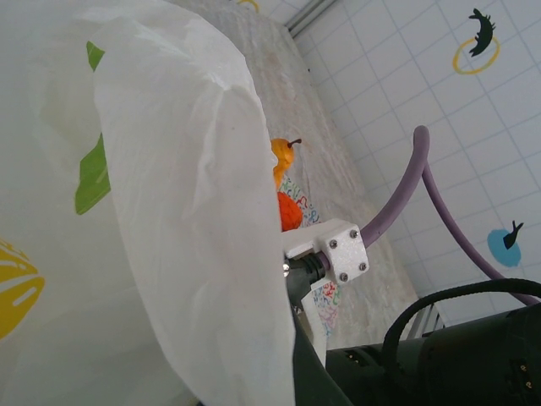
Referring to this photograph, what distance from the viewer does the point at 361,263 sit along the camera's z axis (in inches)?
4.99

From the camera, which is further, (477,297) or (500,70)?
(477,297)

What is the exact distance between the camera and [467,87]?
25.73 inches

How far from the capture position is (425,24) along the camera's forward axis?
2.207 feet

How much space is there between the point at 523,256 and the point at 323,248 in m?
0.729

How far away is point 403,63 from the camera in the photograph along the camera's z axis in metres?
0.708

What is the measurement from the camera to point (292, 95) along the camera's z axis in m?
0.646

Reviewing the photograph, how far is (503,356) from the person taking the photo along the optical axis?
12.2 centimetres

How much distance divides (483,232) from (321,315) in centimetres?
46.2

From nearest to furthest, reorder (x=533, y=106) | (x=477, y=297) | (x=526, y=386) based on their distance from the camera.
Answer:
(x=526, y=386) < (x=533, y=106) < (x=477, y=297)

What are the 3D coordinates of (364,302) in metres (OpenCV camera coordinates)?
(0.156, 0.160, 0.541)

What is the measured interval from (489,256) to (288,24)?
699 mm

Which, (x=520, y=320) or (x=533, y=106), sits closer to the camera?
(x=520, y=320)

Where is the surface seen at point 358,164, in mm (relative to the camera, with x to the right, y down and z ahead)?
(214, -96, 792)

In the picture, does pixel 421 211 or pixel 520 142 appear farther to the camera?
pixel 421 211

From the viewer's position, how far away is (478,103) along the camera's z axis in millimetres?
649

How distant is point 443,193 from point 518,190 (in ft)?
0.432

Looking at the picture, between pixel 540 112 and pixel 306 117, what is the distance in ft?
1.404

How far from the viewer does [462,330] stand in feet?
0.477

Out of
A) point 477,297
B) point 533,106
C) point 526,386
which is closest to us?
point 526,386

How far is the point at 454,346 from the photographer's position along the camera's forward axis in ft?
0.465

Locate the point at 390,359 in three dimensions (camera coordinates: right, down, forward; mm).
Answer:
(60, 78, 165)

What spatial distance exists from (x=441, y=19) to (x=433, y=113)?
0.184 metres
